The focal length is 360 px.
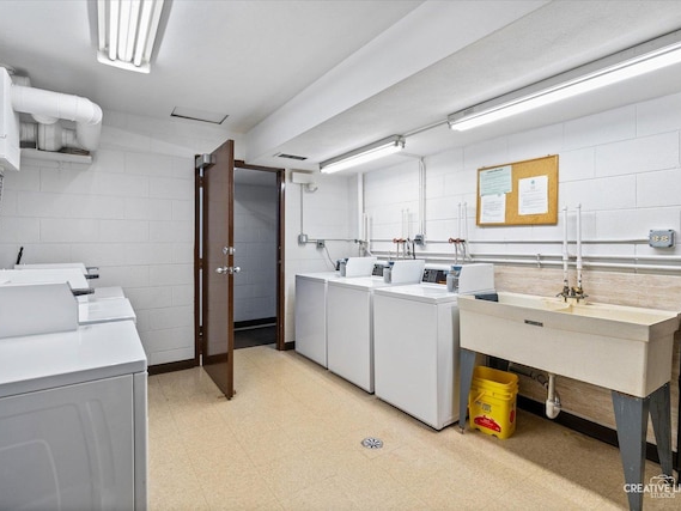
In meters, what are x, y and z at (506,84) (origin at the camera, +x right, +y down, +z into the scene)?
(0.95, -0.99, 2.10)

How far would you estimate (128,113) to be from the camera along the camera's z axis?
11.1 ft

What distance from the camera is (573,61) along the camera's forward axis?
1858mm

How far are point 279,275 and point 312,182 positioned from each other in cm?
120

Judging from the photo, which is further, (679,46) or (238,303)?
(238,303)

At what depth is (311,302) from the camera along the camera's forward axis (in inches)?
153

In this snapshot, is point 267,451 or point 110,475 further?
point 267,451

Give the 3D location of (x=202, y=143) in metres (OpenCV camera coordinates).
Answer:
(-1.45, -1.19, 3.76)

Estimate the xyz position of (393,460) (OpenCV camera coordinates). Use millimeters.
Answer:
(315, 1233, 2181)

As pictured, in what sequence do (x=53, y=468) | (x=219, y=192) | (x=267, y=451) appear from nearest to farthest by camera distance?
(x=53, y=468) → (x=267, y=451) → (x=219, y=192)

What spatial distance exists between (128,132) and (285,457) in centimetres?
318

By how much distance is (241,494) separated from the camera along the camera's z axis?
1.88 metres

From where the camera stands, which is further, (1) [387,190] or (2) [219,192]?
(1) [387,190]

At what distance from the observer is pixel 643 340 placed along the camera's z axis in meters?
1.72

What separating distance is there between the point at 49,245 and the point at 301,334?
253cm

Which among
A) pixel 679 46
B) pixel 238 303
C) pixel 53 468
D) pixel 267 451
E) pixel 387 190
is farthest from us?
pixel 238 303

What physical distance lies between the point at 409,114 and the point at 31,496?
265 centimetres

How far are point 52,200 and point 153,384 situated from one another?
6.10ft

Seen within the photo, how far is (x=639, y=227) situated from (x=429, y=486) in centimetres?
202

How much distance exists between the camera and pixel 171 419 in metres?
2.67

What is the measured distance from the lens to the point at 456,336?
2593mm

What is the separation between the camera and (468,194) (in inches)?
129

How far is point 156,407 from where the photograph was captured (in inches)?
112
